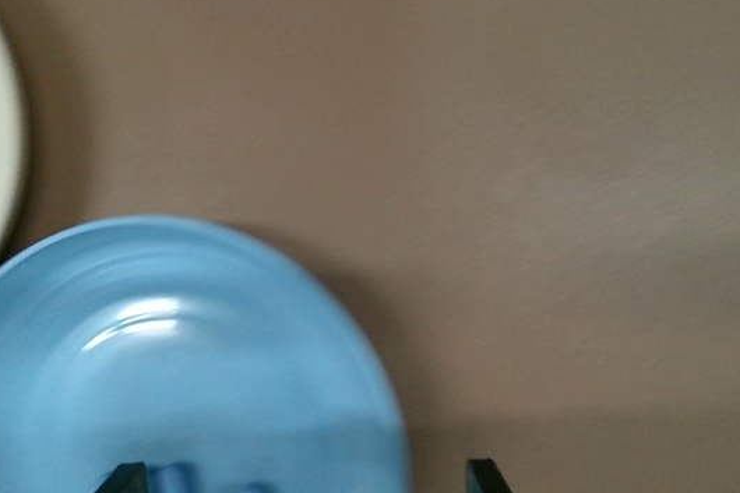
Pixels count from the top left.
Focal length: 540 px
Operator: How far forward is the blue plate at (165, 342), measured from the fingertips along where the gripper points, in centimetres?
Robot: 6.5
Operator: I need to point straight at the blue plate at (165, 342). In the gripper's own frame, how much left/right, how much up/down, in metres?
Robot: left 0.063 and up 0.023
